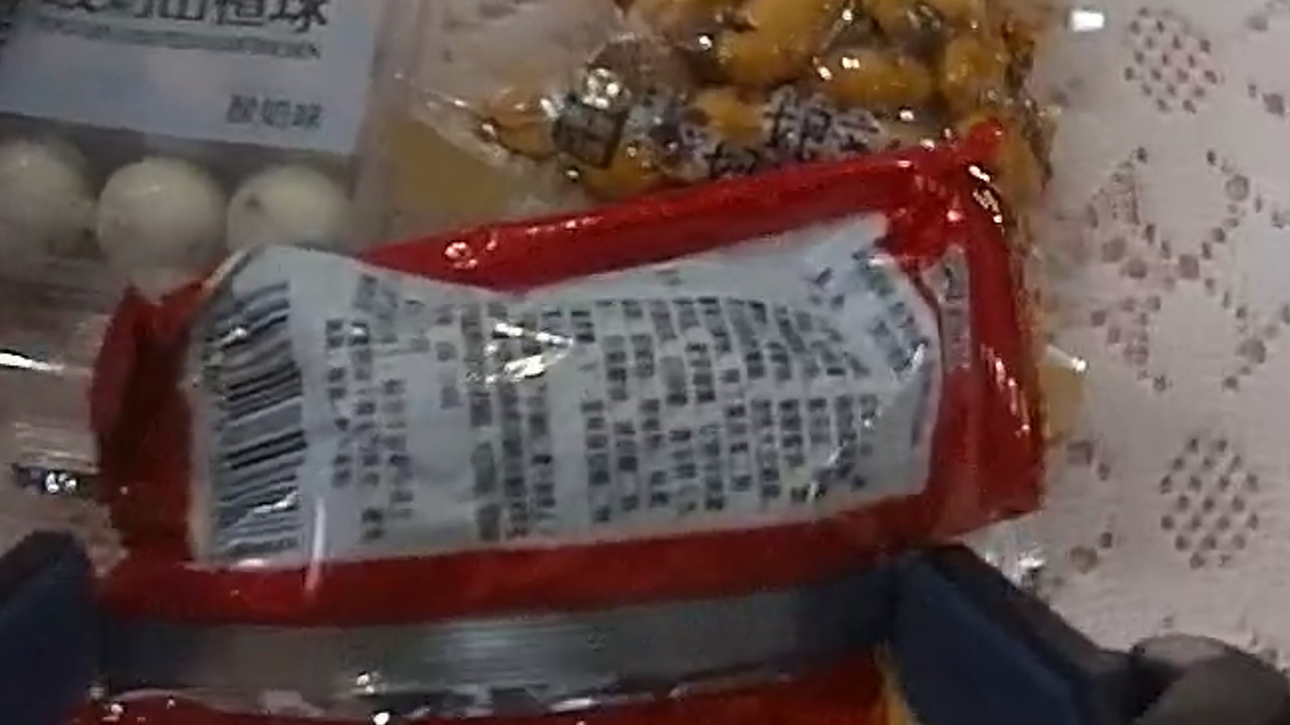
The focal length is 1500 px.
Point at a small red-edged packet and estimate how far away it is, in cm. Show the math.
Position in the image: (740, 384)
Edge pixels: (104, 487), (1030, 333)
Apparent size = sqrt((1030 - 104)**2 + (487 - 333)**2) = 939 px
True size ~ 10.0 cm
Distance from the camera = focal length * true size / apparent size = 1500 * 10.0 / 939 = 16.0 cm
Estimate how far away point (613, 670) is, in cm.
14.1
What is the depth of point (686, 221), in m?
0.161
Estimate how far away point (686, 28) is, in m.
0.186
